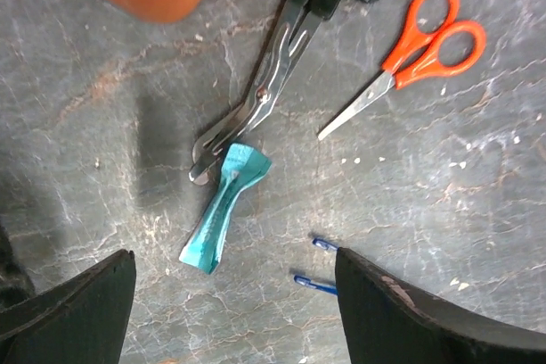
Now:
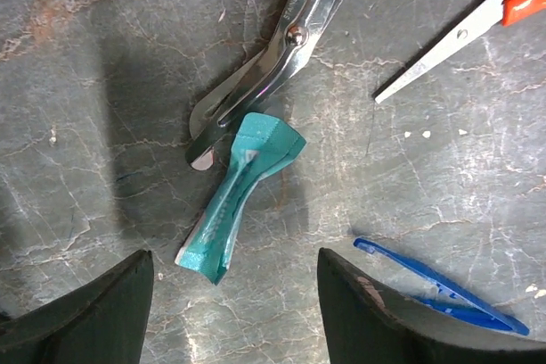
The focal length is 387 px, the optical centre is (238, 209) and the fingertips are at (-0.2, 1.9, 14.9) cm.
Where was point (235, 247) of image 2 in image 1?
[224, 247]
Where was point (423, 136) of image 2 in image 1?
[355, 162]
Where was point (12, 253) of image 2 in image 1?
[56, 252]
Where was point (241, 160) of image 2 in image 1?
[228, 177]
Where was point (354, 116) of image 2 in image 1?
[305, 148]
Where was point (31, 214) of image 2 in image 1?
[74, 220]
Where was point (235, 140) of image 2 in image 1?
[224, 163]
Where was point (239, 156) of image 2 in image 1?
[226, 175]
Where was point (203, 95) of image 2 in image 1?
[202, 134]
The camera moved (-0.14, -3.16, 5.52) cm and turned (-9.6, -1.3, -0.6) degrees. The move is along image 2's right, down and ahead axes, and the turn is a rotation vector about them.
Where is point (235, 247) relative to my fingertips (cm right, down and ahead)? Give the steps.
In image 1: (224, 247)
Lens distortion: small
Without the rotation = (224, 247) rotated by (9.6, 1.3, 0.6) degrees = (233, 182)
Parallax in y = 182 - 247 = -65 px
Pixels from centre = 182 - 209 = -27 px
Depth = (focal length * move down - pixels from centre * move ahead) / parallax = (387 * (-3.16) - (-27) * 5.52) / (-65) = (-1222.92 - (-149.04)) / (-65) = -1073.88 / (-65) = 16.5 cm
Right of the camera = (x - centre x) * depth / focal length = (235 - 238) * 16.5 / 387 = -0.1 cm
Down from the camera = (y - centre y) * depth / focal length = (247 - 209) * 16.5 / 387 = 1.6 cm
From the fingertips = (right, down, depth) - fingertips = (-0.1, 1.6, 16.5) - (-0.2, 1.9, 14.9) = (0.1, -0.3, 1.6) cm
Between the fingers? maybe
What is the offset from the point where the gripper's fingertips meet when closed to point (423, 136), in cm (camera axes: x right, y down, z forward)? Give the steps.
In image 1: (355, 162)
Lens distortion: small
Without the rotation = (355, 162) rotated by (9.6, 1.3, 0.6) degrees = (370, 95)
Parallax in x = 370 - 423 = -53 px
Pixels from centre = 370 - 238 = 132 px
Depth = (focal length * move right - pixels from centre * move ahead) / parallax = (387 * (-0.14) - 132 * 5.52) / (-53) = (-54.18 - 728.64) / (-53) = -782.82 / (-53) = 14.8 cm
Right of the camera = (x - centre x) * depth / focal length = (423 - 238) * 14.8 / 387 = 7.1 cm
Down from the camera = (y - centre y) * depth / focal length = (136 - 209) * 14.8 / 387 = -2.8 cm
From the fingertips = (right, down, depth) - fingertips = (7.1, -2.8, 14.8) - (-0.2, 1.9, 14.9) = (7.3, -4.7, -0.1) cm
Between the fingers? no
